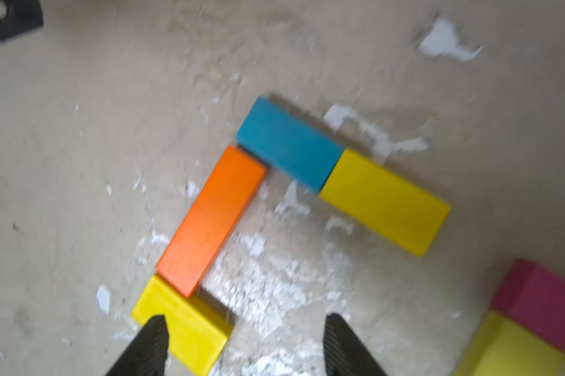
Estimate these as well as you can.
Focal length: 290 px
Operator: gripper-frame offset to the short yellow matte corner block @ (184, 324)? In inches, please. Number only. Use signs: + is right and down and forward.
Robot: -1.4, +2.9, +2.3
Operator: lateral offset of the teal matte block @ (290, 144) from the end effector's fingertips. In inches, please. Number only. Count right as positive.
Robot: +1.1
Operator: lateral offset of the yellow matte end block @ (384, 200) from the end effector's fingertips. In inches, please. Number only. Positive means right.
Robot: +3.0
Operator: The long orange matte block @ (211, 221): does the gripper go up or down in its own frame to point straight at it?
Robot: down
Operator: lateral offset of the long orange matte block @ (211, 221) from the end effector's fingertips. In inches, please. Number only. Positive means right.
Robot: -0.8
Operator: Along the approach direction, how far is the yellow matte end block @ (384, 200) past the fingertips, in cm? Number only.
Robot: 7.3
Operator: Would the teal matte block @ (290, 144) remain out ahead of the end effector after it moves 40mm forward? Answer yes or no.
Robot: Yes.
